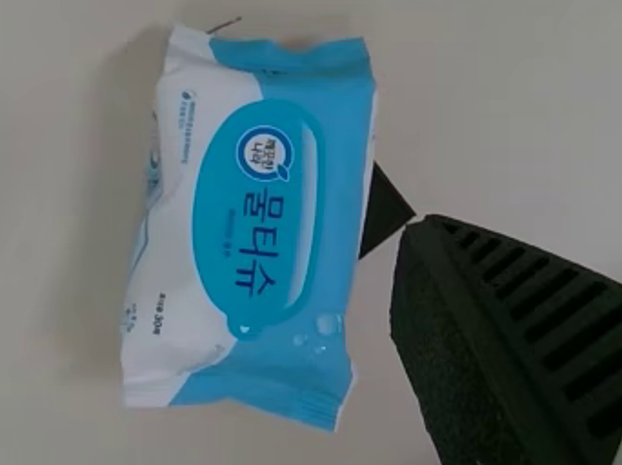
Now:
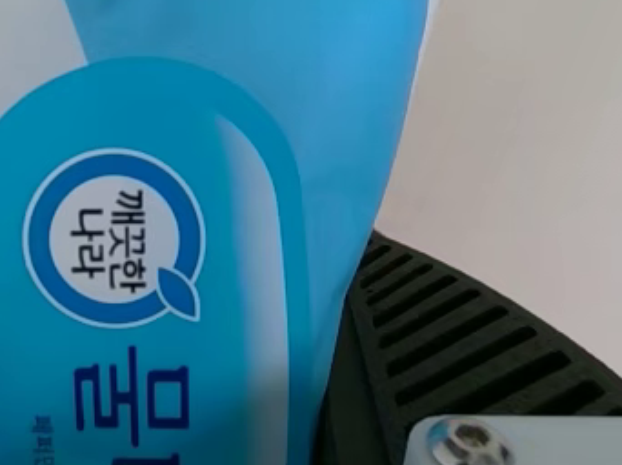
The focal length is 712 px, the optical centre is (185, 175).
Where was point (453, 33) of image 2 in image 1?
[465, 100]
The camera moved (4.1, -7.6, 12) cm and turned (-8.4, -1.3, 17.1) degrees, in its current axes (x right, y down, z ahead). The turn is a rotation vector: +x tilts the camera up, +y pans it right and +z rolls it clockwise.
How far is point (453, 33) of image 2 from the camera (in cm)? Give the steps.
Match in image 1: (465, 100)
Lens distortion: small
Without the rotation = (465, 100) rotated by (8.4, 1.3, -17.1) degrees = (442, -94)
Parallax in y = -94 - 33 = -127 px
Pixels from centre = -94 - 175 = -269 px
Depth = (focal length * move down - pixels from centre * move ahead) / parallax = (712 * (-7.6) - (-269) * 12) / (-127) = (-5411.2 - (-3228)) / (-127) = -2183.2 / (-127) = 17.2 cm
